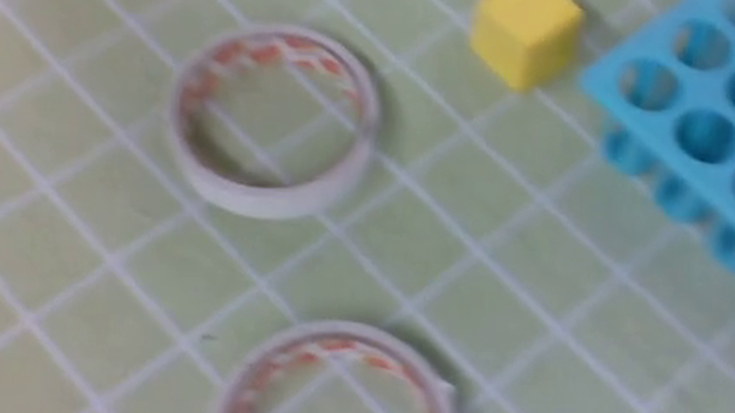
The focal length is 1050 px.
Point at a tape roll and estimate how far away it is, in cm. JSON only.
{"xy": [239, 51], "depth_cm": 47.8}
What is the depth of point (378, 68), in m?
0.485
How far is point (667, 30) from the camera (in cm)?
45.9
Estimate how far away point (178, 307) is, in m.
0.431
